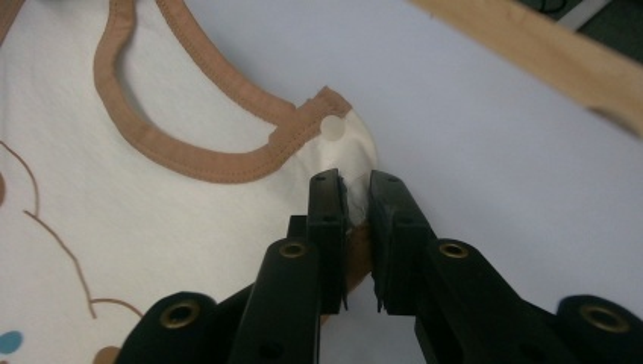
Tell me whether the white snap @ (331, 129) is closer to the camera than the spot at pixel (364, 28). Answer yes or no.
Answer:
Yes.
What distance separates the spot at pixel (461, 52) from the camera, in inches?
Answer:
Approximately 9.6 inches.
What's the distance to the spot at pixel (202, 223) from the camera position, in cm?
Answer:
Approximately 12.9 centimetres.
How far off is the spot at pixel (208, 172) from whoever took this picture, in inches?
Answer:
Approximately 5.0 inches.
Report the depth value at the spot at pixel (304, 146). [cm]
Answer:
Approximately 10.6 centimetres.
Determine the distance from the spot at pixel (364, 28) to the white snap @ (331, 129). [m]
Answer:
Approximately 0.188 metres.
